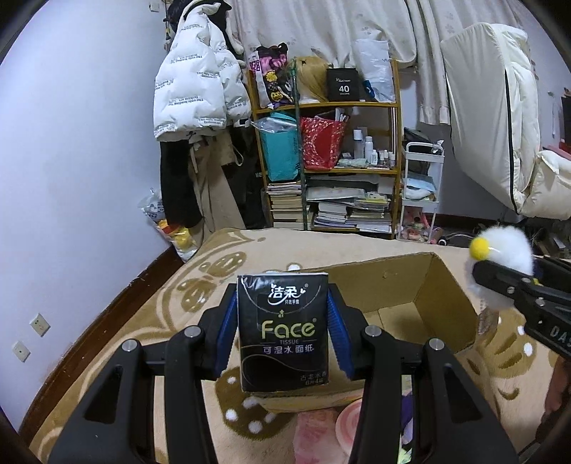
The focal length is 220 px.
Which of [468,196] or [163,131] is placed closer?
[163,131]

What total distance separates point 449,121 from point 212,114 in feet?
3.543

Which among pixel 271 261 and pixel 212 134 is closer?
pixel 271 261

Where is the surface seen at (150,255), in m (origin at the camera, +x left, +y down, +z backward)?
(0.766, 0.132, -1.110)

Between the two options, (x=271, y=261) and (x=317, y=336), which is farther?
(x=271, y=261)

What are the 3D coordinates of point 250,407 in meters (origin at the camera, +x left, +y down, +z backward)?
(0.040, 0.219, -0.210)

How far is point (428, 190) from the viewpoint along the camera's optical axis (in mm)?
888

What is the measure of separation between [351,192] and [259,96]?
66.4 cm

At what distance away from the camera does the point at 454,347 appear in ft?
0.614

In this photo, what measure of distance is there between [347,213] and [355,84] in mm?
674

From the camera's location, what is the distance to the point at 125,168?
0.889 meters

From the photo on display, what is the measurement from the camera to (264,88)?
85.7 centimetres

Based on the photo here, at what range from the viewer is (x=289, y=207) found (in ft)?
3.711

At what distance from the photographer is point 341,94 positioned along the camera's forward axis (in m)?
0.824

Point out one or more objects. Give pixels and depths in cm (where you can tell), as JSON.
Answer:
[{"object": "patterned carpet", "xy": [161, 321], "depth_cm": 35.3}, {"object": "pink swirl plush", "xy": [348, 418]}, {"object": "black tissue pack", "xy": [284, 330], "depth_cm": 9.6}, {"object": "white trolley", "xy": [421, 189], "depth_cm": 89.3}, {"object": "crowded shelf", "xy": [332, 171], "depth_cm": 101.0}, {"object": "open cardboard box", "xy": [435, 289], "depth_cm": 24.5}]

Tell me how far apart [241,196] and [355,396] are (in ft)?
3.662

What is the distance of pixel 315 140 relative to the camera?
95.4 centimetres

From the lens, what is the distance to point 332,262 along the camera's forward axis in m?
0.445
